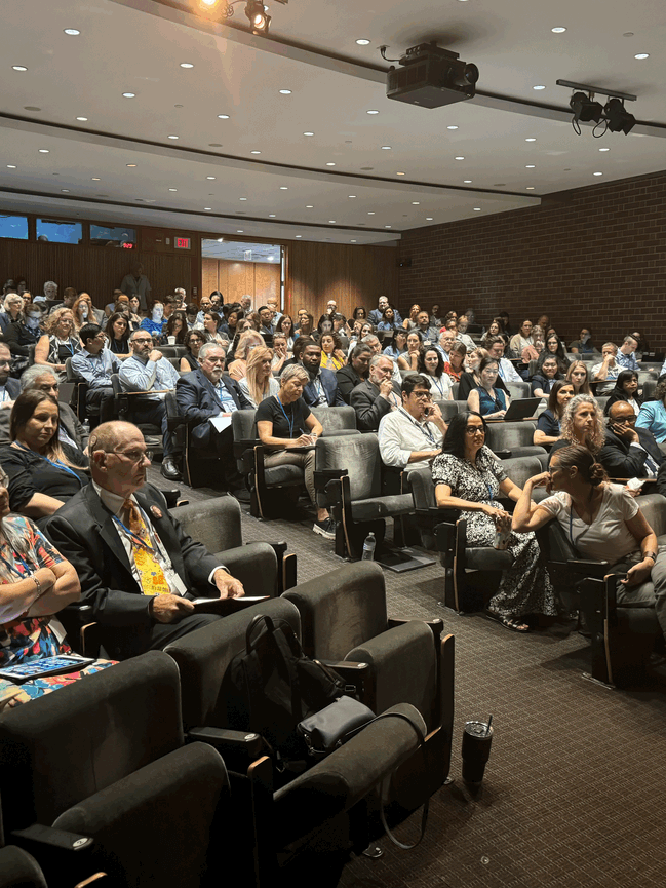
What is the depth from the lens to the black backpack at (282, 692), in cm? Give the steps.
Edge pixels: (284, 618), (234, 728)
Real size across the view: about 29.4 cm
Apparent size = sqrt((284 - 234)^2 + (728 - 618)^2) = 121 px
Focal length: about 750 px
Distance from the camera = focal length * real size / apparent size = 750 * 29.4 / 121 = 182.2 cm
